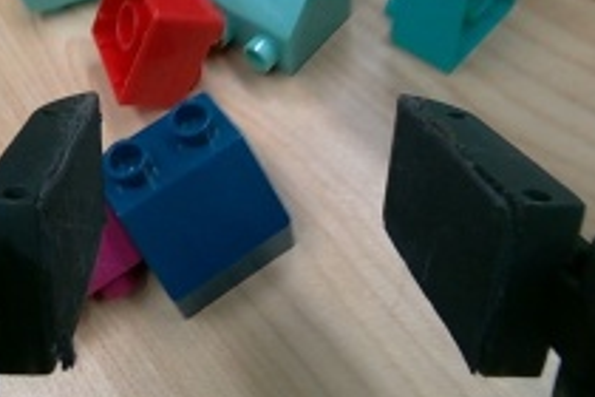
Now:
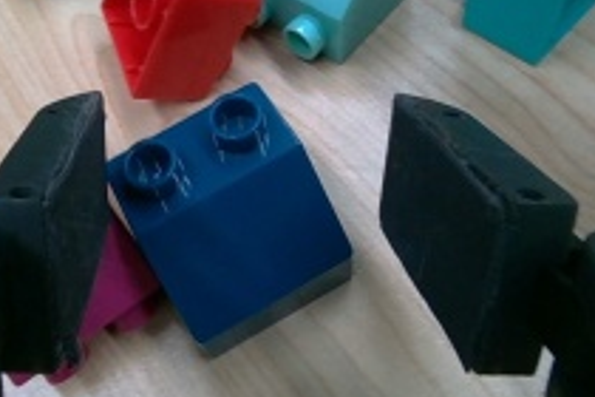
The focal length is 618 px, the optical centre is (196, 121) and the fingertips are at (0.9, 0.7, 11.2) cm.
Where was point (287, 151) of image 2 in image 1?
[231, 144]
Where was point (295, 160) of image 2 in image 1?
[238, 150]
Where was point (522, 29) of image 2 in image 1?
[436, 45]
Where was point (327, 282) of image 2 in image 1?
[275, 247]
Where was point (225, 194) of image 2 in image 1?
[185, 179]
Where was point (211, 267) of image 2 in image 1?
[181, 234]
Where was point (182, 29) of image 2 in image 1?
[159, 49]
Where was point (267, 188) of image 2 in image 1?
[218, 173]
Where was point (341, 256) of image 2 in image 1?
[282, 224]
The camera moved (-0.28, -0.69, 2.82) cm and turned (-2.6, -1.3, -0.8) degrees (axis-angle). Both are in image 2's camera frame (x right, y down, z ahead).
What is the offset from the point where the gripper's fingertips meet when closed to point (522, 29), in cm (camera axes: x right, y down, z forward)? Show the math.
Same point in image 1: (436, 45)
Lens distortion: small
With the camera's turn undone = (436, 45) rotated by (2.6, 1.3, 0.8) degrees = (455, 19)
Parallax in x = 455 - 522 = -67 px
Pixels from centre = 455 - 196 = 259 px
Depth = (focal length * move right - pixels from centre * move ahead) / parallax = (618 * (-0.28) - 259 * 2.82) / (-67) = (-173.04 - 730.38) / (-67) = -903.42 / (-67) = 13.5 cm
Right of the camera = (x - centre x) * depth / focal length = (522 - 196) * 13.5 / 618 = 7.1 cm
Down from the camera = (y - centre y) * depth / focal length = (29 - 121) * 13.5 / 618 = -2.0 cm
Offset = (right, down, depth) - fingertips = (7.1, -2.0, 13.5) - (0.9, 0.7, 11.2) = (6.2, -2.7, 2.3) cm
Is that point where the fingertips would close? no
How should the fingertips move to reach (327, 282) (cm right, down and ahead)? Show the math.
Same point in image 1: (275, 247)
Lens distortion: small
With the camera's turn undone = (275, 247) rotated by (2.6, 1.3, 0.8) degrees = (287, 220)
Parallax in y = 220 - 282 = -62 px
Pixels from centre = 220 - 121 = 99 px
Depth = (focal length * move down - pixels from centre * move ahead) / parallax = (618 * (-0.69) - 99 * 2.82) / (-62) = (-426.42 - 279.18) / (-62) = -705.6 / (-62) = 11.4 cm
Right of the camera = (x - centre x) * depth / focal length = (327 - 196) * 11.4 / 618 = 2.4 cm
Down from the camera = (y - centre y) * depth / focal length = (282 - 121) * 11.4 / 618 = 3.0 cm
Offset = (right, down, depth) - fingertips = (2.4, 3.0, 11.4) - (0.9, 0.7, 11.2) = (1.5, 2.3, 0.2) cm
Is that point where the fingertips would close? no
